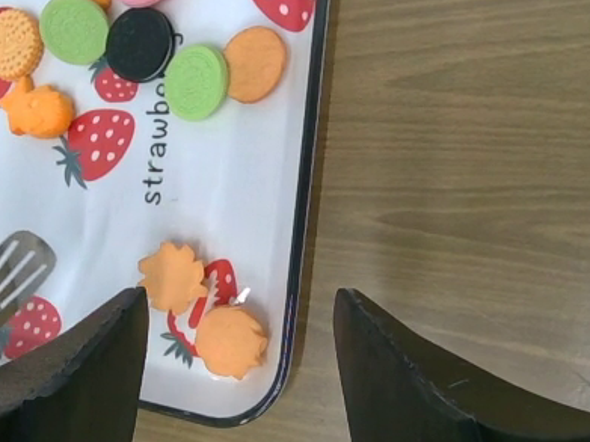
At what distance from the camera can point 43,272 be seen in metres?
0.382

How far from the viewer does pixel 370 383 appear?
11.5 centimetres

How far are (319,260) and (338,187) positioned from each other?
0.041m

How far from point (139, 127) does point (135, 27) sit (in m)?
0.060

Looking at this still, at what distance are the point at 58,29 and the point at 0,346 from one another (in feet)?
0.707

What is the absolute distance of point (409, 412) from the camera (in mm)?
90

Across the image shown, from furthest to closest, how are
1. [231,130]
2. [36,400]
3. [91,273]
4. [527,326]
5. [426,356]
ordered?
[91,273], [231,130], [527,326], [426,356], [36,400]

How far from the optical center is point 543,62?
0.298 m

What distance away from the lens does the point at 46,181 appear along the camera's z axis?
1.262 feet

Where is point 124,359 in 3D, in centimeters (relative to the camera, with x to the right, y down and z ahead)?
(-3.6, 2.9, 12.1)

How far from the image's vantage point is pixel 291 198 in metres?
0.325

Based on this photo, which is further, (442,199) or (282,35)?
(282,35)

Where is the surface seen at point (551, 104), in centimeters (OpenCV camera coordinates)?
(12.2, -5.5, 29.5)

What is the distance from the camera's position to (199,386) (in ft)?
1.091

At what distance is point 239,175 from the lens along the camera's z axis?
1.113 ft

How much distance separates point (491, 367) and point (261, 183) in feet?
0.500

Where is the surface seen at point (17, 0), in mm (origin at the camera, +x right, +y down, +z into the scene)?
(-192, -153, 395)

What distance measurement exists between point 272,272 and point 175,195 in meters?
0.078

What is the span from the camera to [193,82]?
1.120 feet

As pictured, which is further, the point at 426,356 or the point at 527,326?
the point at 527,326

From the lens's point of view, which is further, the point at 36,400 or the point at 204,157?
the point at 204,157

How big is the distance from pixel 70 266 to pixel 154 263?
7.5cm

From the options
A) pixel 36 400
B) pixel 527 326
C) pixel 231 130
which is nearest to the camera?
pixel 36 400
